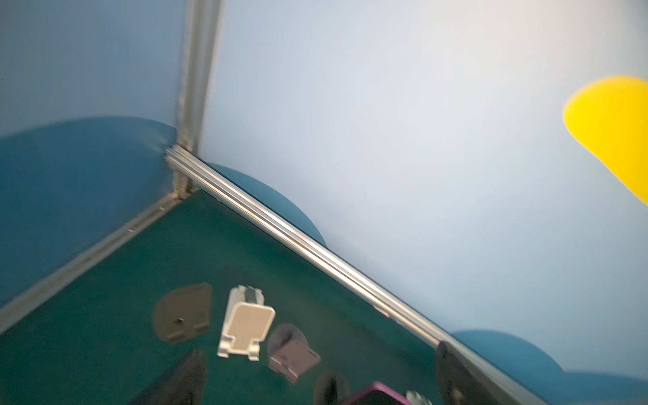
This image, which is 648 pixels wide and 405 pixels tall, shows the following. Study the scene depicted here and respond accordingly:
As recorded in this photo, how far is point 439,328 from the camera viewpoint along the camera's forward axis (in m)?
0.573

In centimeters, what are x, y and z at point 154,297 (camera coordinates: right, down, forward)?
(-27.8, 11.3, 38.2)

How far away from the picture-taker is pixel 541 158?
327mm

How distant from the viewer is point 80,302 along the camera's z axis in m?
0.333

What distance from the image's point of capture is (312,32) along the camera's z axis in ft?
1.075

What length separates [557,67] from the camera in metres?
0.272

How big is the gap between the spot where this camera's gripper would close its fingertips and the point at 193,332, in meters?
0.354

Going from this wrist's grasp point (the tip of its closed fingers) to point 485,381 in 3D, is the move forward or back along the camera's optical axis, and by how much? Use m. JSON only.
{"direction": "back", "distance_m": 0.023}

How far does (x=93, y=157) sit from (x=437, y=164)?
52.2 cm

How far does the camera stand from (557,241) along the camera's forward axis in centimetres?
38.6

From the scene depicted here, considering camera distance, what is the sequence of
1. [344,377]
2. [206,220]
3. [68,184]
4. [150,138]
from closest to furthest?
[68,184]
[150,138]
[344,377]
[206,220]

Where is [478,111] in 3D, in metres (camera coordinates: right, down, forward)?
(0.224, -0.149, 0.320)

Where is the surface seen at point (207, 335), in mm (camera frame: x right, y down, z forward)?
(-192, 177, 390)

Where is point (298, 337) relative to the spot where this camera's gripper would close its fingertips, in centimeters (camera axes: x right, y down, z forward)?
(-4.2, 16.3, 37.0)

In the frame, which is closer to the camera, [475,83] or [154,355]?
[475,83]

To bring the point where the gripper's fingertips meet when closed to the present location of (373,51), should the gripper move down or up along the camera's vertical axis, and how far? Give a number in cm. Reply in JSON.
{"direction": "up", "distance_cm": 27.9}

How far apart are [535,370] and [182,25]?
1.014m

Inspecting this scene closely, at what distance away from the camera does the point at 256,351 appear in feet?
1.297

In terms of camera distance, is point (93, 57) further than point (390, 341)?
No

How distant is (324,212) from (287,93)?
22.6 cm

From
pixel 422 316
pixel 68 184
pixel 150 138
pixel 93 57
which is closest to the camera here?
pixel 93 57

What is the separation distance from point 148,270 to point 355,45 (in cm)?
47.8

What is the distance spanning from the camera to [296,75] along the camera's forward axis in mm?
364

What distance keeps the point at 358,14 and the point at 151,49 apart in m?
0.294

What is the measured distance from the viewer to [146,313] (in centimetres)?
36.5

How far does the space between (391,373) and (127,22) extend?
726 mm

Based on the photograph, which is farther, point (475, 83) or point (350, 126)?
point (350, 126)
